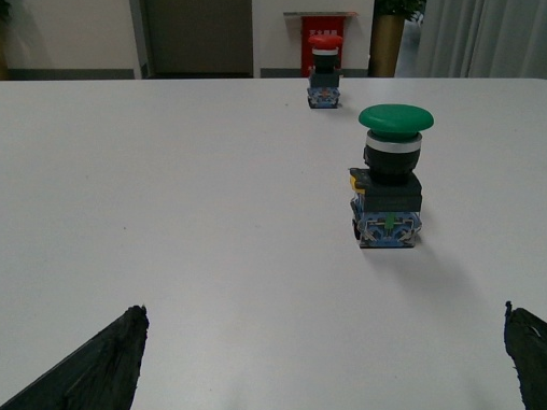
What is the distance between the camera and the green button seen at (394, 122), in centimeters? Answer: 21.3
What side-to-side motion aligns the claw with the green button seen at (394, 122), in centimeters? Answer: 4.7 to the right
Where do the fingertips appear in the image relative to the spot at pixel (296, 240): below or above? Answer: below
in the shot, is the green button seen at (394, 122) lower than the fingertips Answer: no
